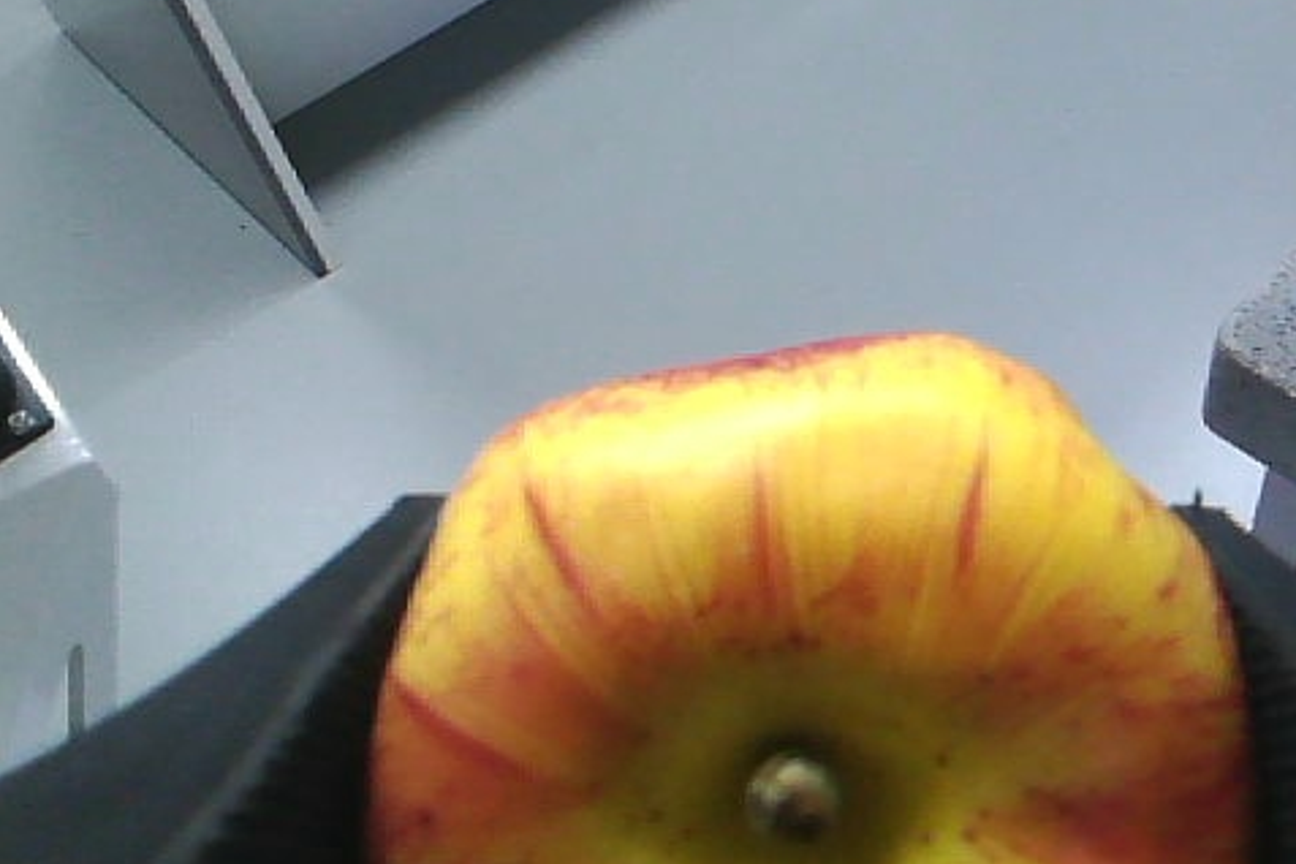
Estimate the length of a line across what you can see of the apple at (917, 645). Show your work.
Actual span ≈ 5.7 cm
Edges: (395, 645), (1234, 645)
Span in the image = 1234 - 395 = 839 px
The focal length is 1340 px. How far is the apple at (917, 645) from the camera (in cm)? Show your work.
Depth = focal length * actual span / span in the image = 1340 * 5.7 / 839 = 9.1 cm
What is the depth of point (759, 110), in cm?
180.3
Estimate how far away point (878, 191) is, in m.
1.672
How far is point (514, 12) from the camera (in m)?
2.017
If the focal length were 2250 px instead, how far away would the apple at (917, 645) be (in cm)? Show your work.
Depth = focal length * actual span / span in the image = 2250 * 5.7 / 839 = 15.3 cm
